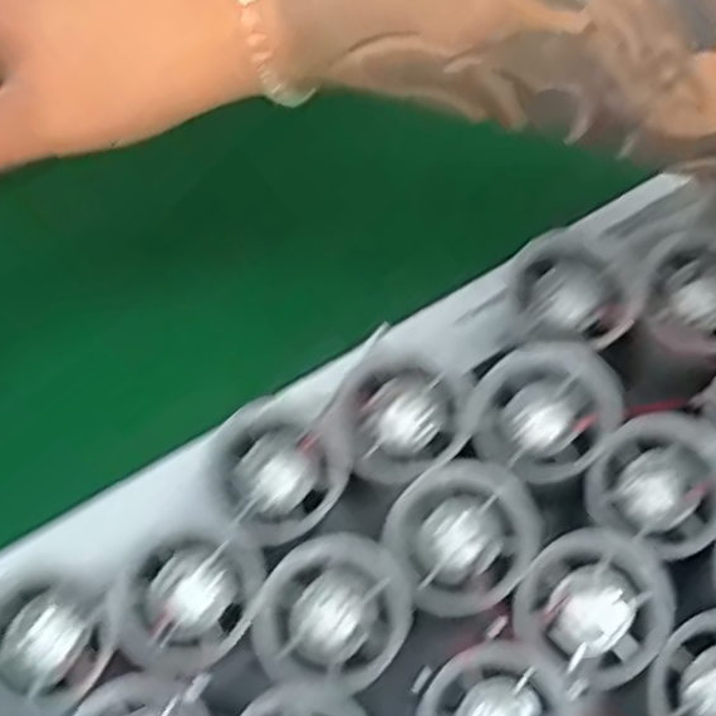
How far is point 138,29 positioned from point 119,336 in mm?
172

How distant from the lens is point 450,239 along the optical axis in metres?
0.465

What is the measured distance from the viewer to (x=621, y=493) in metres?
0.333

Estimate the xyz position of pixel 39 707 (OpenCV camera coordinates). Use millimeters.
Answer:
(-121, 133, 313)

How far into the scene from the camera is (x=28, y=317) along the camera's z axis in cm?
42.9

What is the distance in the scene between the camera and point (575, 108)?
0.268m

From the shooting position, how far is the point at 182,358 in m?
0.454

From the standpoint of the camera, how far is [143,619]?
1.063 feet

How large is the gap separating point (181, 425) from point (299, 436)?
0.371 ft

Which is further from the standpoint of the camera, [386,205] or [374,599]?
[386,205]

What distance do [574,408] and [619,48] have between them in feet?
0.475

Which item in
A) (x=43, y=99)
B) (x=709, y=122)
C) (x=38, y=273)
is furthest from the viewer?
(x=38, y=273)

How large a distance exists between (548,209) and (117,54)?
227mm

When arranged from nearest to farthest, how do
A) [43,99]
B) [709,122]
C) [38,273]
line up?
[709,122]
[43,99]
[38,273]

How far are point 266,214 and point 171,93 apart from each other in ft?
0.527

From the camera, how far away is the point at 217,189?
463mm

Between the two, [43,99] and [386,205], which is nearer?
[43,99]

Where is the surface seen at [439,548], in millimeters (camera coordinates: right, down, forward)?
(33, 77, 332)

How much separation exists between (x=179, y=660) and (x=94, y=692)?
0.034 m

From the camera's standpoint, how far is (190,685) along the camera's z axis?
30.4 centimetres

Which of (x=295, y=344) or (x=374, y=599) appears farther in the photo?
(x=295, y=344)

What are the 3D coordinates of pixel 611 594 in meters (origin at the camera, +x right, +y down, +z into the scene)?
(0.101, 0.094, 0.322)

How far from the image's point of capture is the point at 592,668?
305 millimetres
